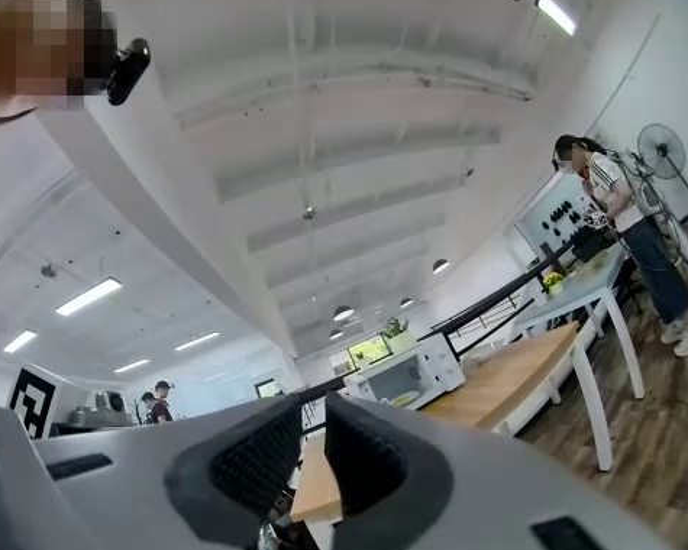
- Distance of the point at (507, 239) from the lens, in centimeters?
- Approx. 467.9 cm.
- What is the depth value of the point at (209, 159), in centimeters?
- Approx. 204.1 cm.
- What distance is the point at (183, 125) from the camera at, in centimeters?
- Approx. 147.6 cm.
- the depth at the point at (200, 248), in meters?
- Approx. 1.385 m.
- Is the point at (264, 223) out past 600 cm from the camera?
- Nope.
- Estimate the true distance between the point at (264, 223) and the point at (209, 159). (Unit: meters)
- Approx. 1.390 m.
